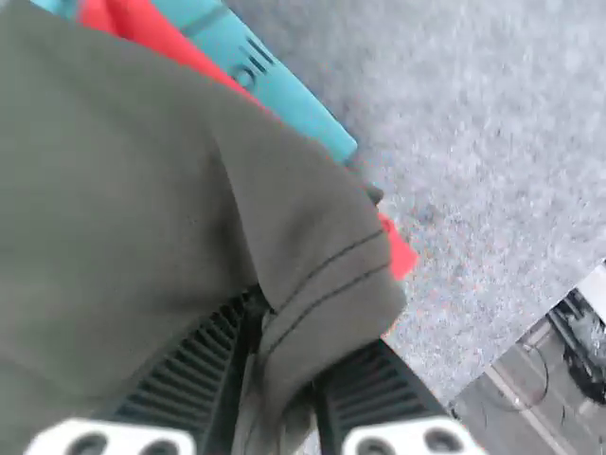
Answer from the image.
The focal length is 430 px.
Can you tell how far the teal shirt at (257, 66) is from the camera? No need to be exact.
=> Around 9 inches
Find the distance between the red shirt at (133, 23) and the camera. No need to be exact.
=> Around 7 inches
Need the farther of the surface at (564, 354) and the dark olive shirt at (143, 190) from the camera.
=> The surface at (564, 354)
